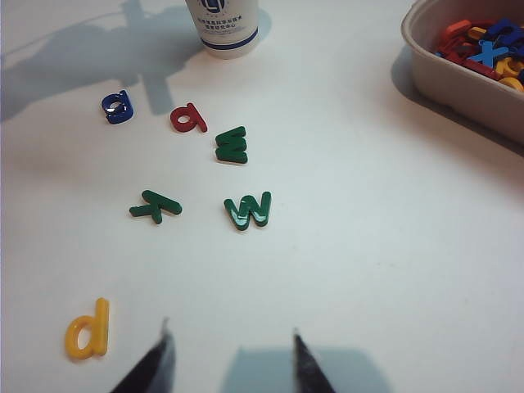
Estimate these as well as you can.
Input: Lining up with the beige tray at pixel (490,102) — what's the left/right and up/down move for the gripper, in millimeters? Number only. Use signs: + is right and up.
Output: [150, 6]
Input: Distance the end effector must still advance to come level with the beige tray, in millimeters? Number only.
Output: 179
